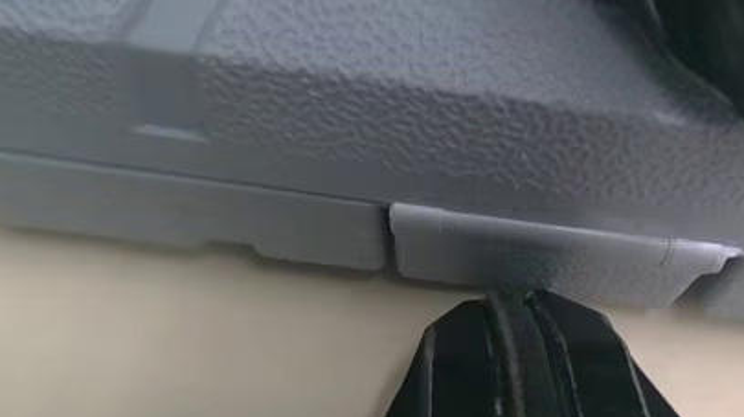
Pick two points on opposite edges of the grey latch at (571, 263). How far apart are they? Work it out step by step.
True span ≈ 3.7 cm
Opposite edges: (394, 241), (697, 279)
Span in the image = sqrt((697 - 394)^2 + (279 - 241)^2) = 305 px
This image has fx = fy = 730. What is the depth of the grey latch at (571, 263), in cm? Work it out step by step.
Depth = focal length * true span / span in the image = 730 * 3.7 / 305 = 8.9 cm
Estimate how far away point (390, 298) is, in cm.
10.4
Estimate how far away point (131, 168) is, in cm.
8.4
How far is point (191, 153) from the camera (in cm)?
7.9
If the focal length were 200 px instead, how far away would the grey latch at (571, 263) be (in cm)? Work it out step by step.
Depth = focal length * true span / span in the image = 200 * 3.7 / 305 = 2.4 cm
